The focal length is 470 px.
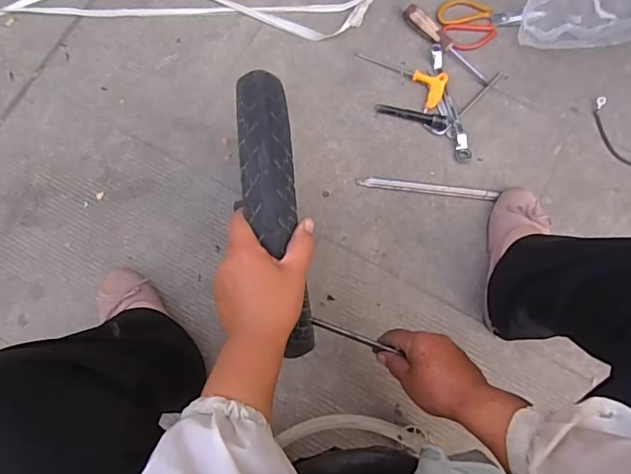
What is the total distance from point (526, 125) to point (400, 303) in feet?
1.333

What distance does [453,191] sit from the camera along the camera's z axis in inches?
32.65

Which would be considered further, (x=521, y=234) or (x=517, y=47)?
(x=517, y=47)

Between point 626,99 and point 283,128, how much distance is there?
2.487ft

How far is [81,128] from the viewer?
31.65 inches

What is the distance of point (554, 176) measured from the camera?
0.854 m

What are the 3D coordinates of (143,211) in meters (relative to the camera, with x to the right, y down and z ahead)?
(-0.296, -0.043, 0.780)

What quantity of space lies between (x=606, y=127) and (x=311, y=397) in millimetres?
710

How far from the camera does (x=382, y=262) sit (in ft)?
2.593

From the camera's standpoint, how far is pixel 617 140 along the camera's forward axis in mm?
878

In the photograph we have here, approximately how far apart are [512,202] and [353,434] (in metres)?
0.452

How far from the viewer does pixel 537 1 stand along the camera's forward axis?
2.978 feet

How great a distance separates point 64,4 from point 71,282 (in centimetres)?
55.3

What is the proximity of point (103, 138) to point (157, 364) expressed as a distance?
0.451 m

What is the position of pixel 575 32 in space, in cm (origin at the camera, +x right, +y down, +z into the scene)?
(48.5, -38.5, 90.6)

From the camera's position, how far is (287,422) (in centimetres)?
71.8

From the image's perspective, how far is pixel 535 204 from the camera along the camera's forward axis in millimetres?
796

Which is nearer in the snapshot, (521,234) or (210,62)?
(521,234)

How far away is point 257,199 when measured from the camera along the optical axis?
0.428 meters

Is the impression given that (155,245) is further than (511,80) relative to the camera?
No

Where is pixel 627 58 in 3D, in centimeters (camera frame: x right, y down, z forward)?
(58.7, -33.7, 92.0)
